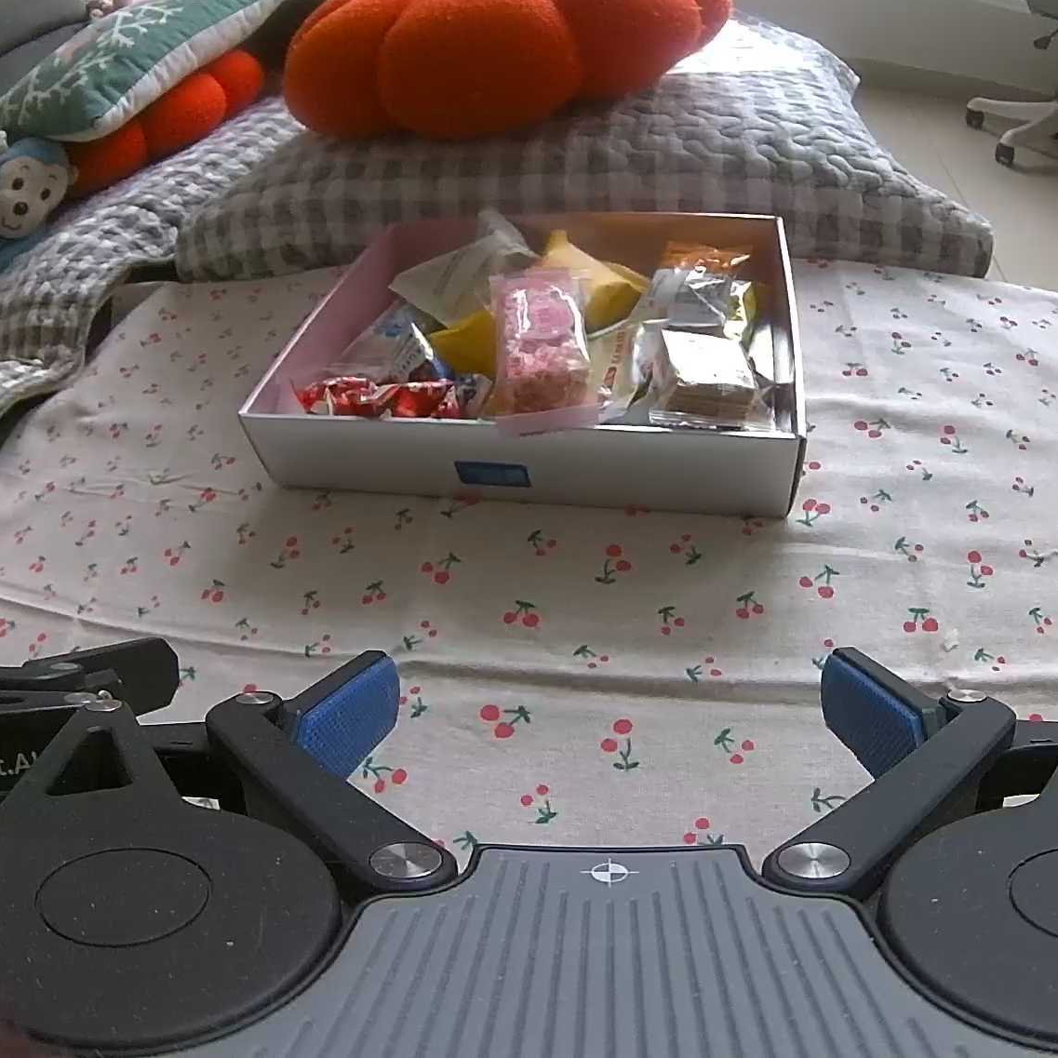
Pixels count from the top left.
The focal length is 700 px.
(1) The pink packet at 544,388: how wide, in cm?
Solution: about 3.5 centimeters
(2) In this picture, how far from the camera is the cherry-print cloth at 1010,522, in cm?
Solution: about 27.6 centimeters
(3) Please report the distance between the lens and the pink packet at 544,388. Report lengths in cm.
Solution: about 26.7 centimeters
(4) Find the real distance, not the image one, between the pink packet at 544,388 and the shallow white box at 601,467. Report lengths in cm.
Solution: about 3.9 centimeters
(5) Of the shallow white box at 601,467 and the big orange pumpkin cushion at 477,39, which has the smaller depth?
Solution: the shallow white box
